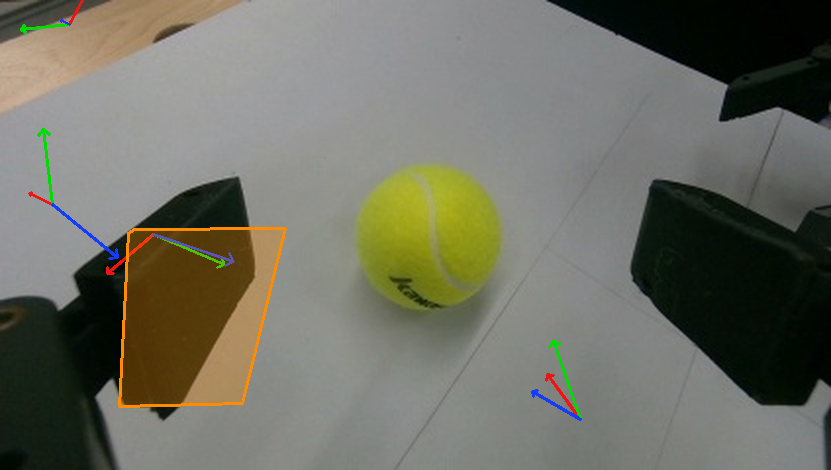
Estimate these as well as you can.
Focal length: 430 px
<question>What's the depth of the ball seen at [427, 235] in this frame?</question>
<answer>roughly 168 mm</answer>
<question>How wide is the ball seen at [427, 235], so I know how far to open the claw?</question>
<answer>roughly 62 mm</answer>
